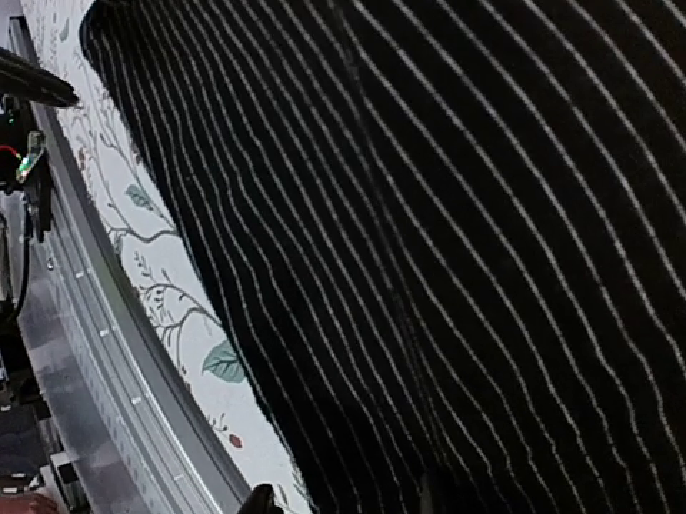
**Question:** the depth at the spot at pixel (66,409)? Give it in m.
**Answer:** Approx. 0.476 meters.

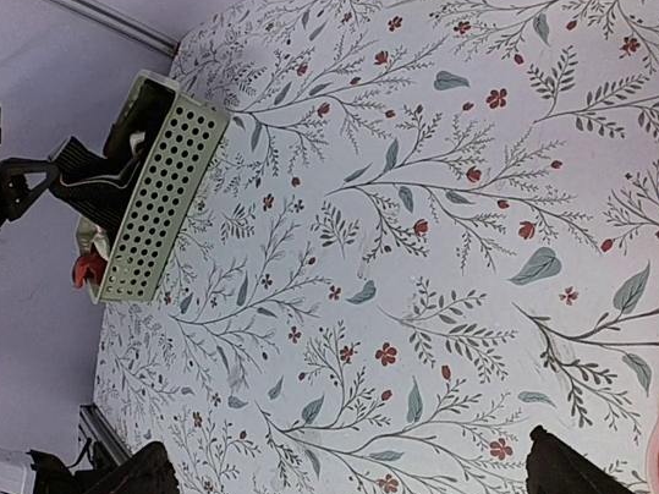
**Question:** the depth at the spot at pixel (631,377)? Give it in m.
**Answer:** Approx. 0.181 meters.

